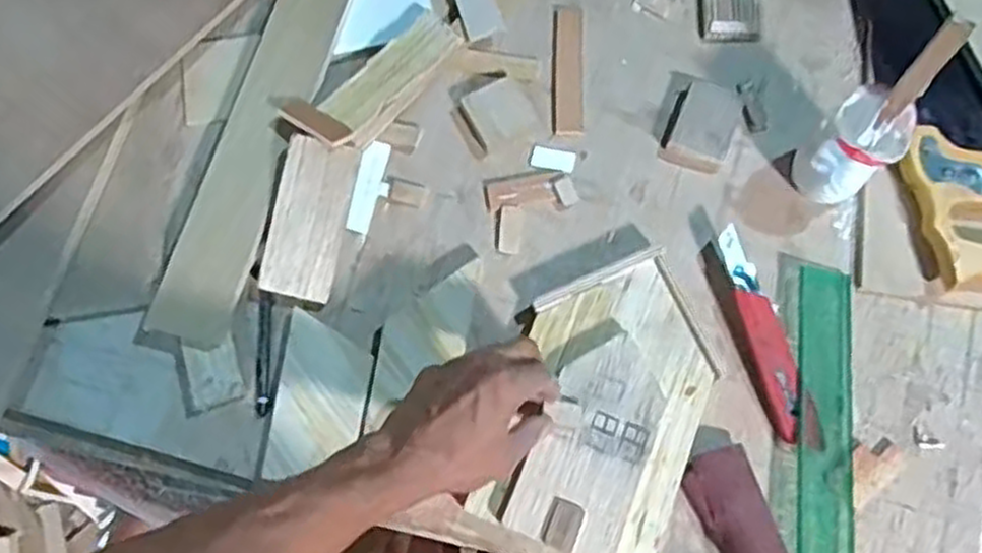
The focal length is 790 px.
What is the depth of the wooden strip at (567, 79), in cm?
70.2
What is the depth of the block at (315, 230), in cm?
63.4
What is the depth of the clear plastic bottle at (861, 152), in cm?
61.6
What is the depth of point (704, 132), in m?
0.661
